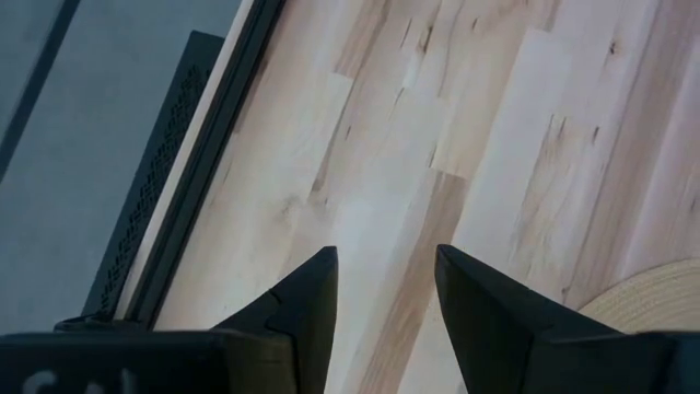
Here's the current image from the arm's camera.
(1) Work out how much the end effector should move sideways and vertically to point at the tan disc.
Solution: Move the gripper 22.2 cm to the right and 11.2 cm down.
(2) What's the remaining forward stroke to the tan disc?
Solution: 13.4 cm more.
